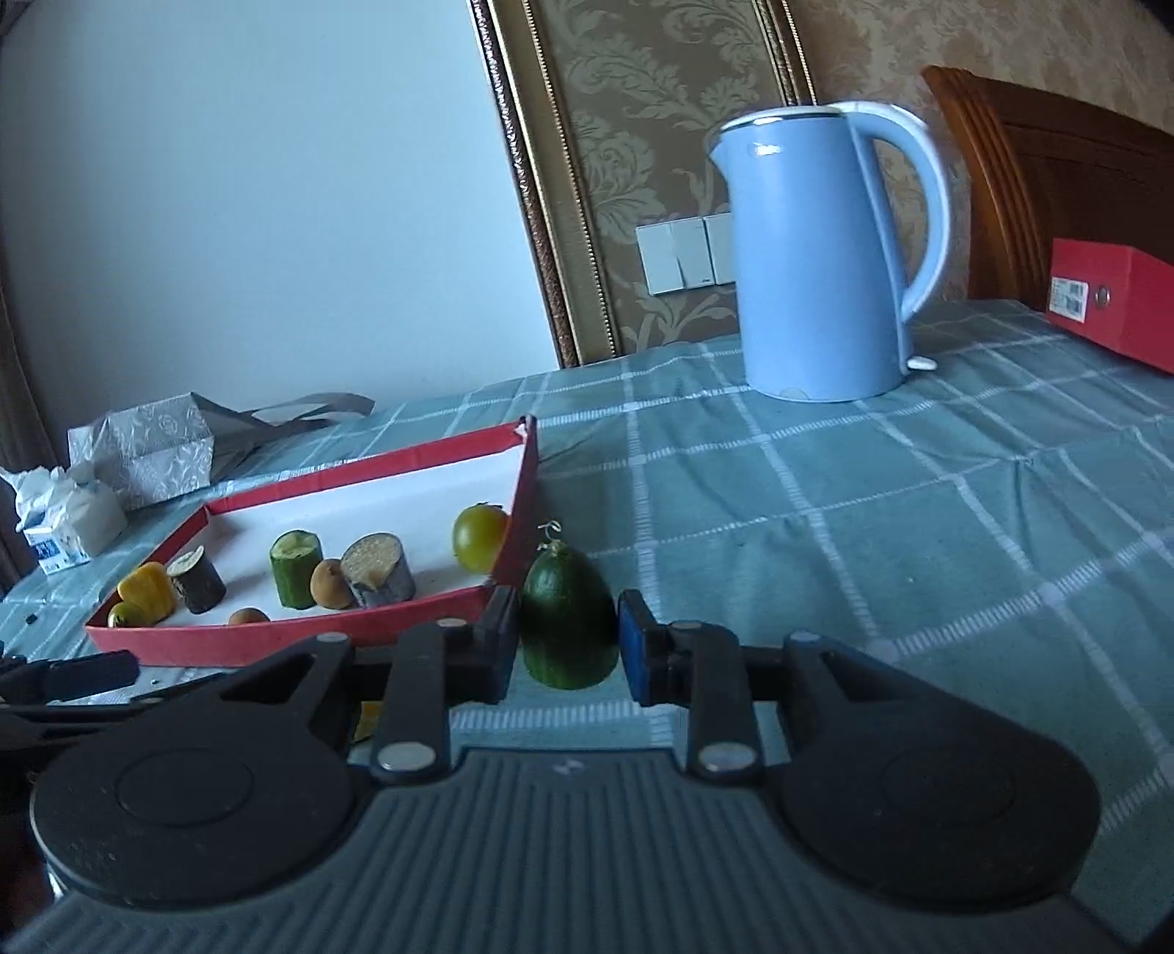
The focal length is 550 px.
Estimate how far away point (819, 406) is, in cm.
39.0
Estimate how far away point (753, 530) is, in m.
0.266
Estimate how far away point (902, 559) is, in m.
0.216
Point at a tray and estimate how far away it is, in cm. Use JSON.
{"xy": [413, 492], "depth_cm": 39.7}
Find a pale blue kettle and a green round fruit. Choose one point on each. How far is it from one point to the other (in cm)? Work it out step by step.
Pale blue kettle: pixel (825, 299), depth ≈ 36.7 cm
Green round fruit: pixel (478, 531), depth ≈ 27.2 cm
Difference in the image plane ≈ 28.8 cm
Depth difference = 36.7 − 27.2 = 9.5 cm
Total distance = √(difference in the image plane² + depth difference²) = √(28.8² + 9.5²) = 30.3 cm
